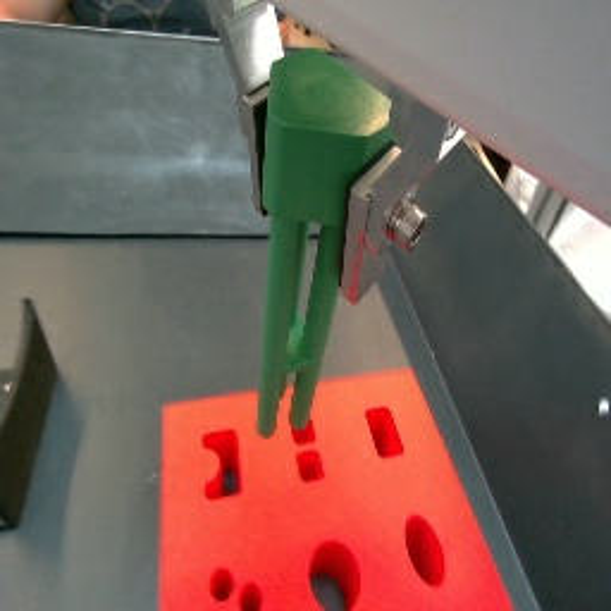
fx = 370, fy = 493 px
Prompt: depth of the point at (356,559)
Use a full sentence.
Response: The camera is separated from the point at (356,559) by 25.8 centimetres.

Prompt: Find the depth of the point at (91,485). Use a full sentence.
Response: The depth of the point at (91,485) is 31.4 centimetres.

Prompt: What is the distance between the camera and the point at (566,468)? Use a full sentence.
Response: The depth at the point at (566,468) is 29.5 centimetres.

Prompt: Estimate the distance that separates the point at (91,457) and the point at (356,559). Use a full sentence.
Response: The distance from the point at (91,457) to the point at (356,559) is 23.6 centimetres.

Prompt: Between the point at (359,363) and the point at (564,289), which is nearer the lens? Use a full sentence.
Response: In the comparison between the point at (564,289) and the point at (359,363), the closer to the camera is the point at (564,289).

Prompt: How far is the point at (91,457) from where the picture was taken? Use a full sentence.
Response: Looking through the camera, the point at (91,457) is about 32.7 centimetres away.

